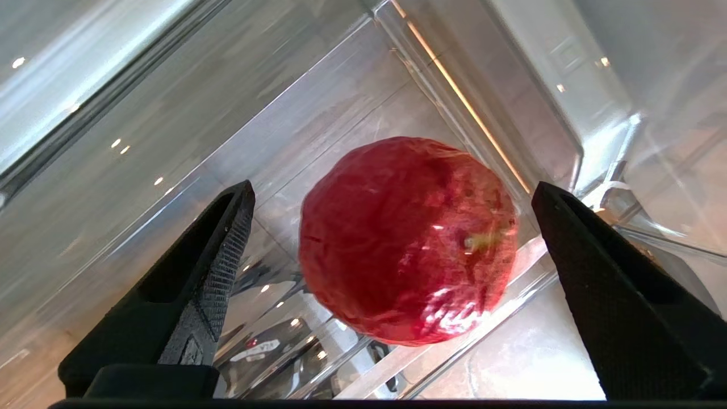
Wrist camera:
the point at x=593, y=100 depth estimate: 13.1 centimetres
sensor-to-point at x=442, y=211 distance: 10.3 centimetres
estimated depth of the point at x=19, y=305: 22.3 centimetres
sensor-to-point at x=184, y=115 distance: 21.6 centimetres
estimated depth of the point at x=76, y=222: 21.8 centimetres
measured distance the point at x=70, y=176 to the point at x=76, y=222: 2.8 centimetres
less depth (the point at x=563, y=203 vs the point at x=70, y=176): The point at x=563, y=203
